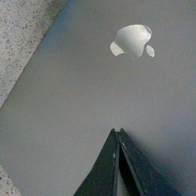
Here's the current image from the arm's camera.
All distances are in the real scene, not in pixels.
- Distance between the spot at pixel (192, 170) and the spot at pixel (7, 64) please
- 0.204 metres
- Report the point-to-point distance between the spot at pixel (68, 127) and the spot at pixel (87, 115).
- 0.019 metres
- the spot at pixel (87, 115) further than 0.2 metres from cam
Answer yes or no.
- no
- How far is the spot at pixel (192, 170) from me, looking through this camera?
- 0.081 metres
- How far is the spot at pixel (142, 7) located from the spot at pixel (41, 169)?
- 0.150 metres
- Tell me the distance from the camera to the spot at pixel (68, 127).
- 0.122 metres
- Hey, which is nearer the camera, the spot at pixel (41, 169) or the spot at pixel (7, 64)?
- the spot at pixel (41, 169)
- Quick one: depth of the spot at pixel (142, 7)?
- 0.107 metres
